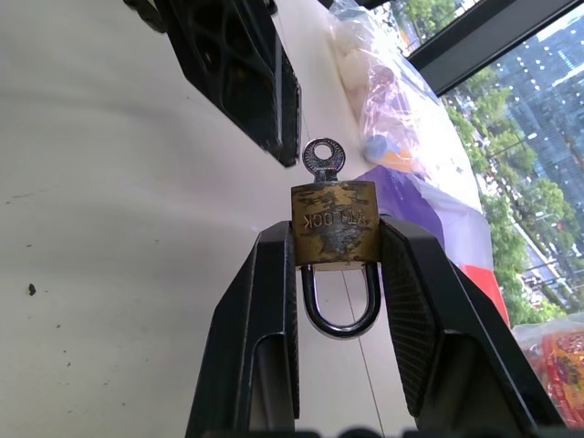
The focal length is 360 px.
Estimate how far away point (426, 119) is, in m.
0.454
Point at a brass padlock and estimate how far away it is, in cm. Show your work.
Pixel: (335, 213)
Endpoints: (333, 141), (339, 337)
Size in pixels = √((339 - 333)² + (337 - 141)²) = 196 px
Actual size ≈ 5.7 cm
Distance from the camera = focal length × actual size / size in pixels = 360 × 5.7 / 196 = 10.5 cm
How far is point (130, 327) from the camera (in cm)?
16.8
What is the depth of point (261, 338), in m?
0.060
